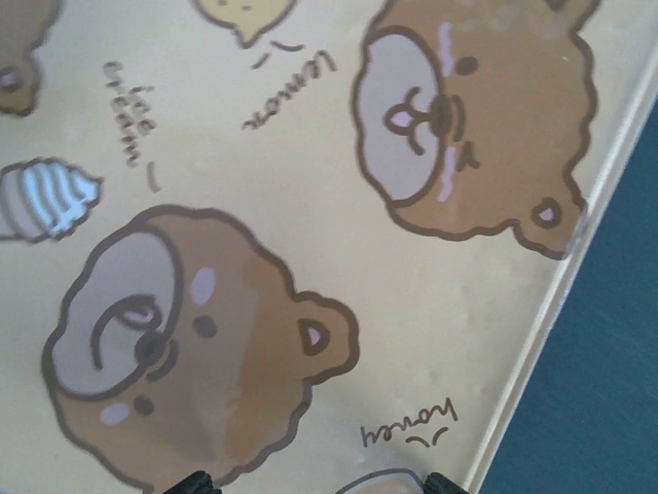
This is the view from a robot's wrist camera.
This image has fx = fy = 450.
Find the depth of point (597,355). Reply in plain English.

Relative to the camera, point (597,355) sits at a depth of 10.5 centimetres.

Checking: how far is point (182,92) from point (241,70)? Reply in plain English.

Straight-line distance, point (182,92) to point (241,70): 1.5 centimetres.

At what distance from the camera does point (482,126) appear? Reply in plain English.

The range from the camera to point (482,126) is 10.0 centimetres.

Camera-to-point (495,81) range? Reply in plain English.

The distance from the camera to point (495,81) comes out to 9.8 centimetres.

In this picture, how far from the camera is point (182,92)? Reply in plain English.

Point (182,92) has a depth from the camera of 10.4 centimetres.

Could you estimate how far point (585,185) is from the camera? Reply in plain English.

Measured from the camera, point (585,185) is 9.8 centimetres away.

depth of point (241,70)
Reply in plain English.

The camera is separated from point (241,70) by 10.2 centimetres.

